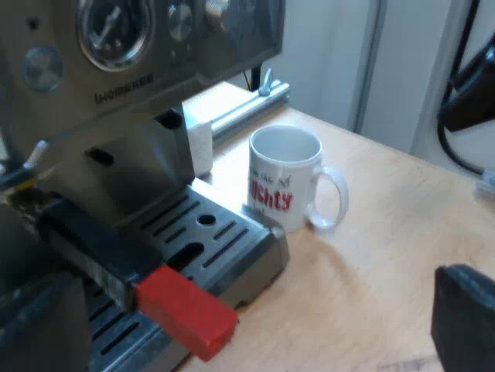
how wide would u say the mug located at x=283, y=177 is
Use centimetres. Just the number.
10.4

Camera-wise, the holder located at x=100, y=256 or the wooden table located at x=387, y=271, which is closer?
holder

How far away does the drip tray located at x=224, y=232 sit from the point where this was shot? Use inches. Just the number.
17.6

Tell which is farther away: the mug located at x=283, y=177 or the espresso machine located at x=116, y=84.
mug

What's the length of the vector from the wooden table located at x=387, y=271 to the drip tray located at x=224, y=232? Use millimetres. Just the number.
183

